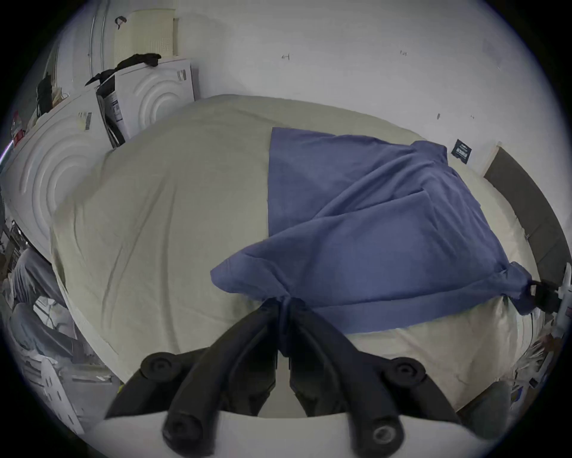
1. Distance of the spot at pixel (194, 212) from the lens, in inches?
Approximately 7.8 inches
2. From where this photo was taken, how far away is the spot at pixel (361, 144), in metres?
Approximately 0.345 metres
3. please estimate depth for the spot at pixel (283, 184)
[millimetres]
Approximately 237 millimetres
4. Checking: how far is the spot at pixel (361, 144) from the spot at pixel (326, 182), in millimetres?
Approximately 202 millimetres
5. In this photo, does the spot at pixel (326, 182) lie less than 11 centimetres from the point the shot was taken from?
No
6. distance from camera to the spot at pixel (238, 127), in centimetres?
Approximately 37.4 centimetres
